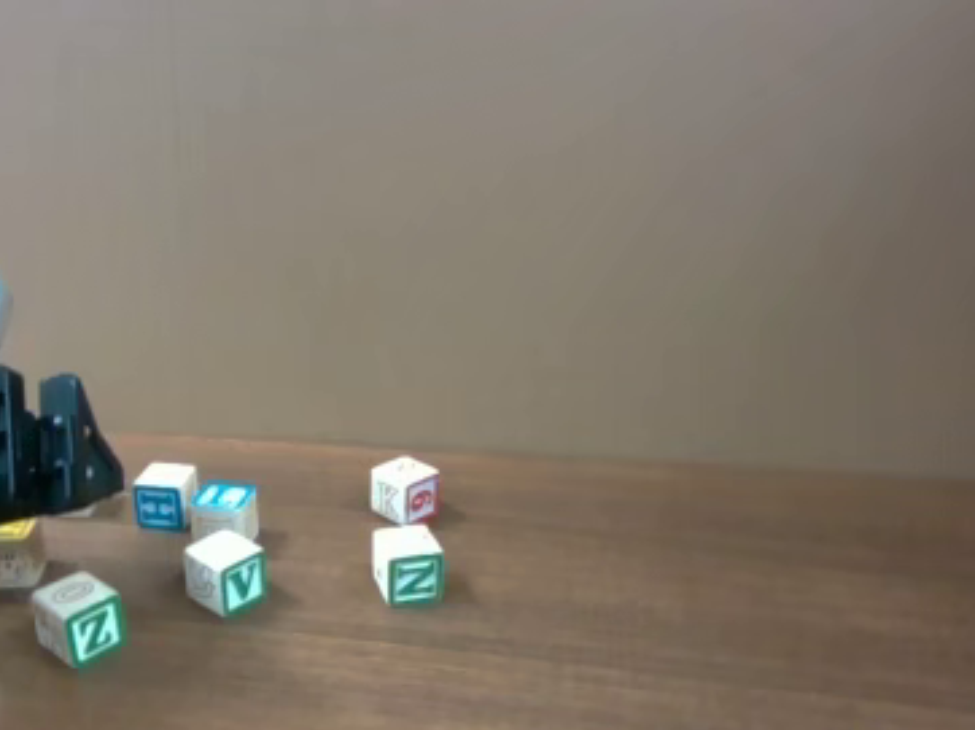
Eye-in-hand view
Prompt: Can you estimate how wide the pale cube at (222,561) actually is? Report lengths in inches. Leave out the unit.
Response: 1.6

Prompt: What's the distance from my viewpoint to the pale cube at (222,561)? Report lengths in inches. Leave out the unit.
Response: 17.4

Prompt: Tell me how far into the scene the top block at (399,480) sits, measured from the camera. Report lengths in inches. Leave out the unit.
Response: 20.8

